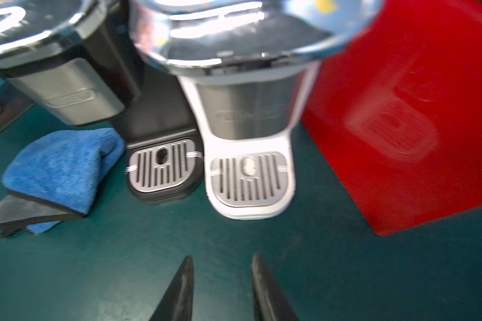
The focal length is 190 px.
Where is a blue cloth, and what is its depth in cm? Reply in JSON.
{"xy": [58, 169], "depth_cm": 27.4}
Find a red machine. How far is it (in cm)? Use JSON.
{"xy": [397, 117], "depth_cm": 15.9}
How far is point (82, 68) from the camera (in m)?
0.116
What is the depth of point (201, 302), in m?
0.220
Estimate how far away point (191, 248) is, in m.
0.251
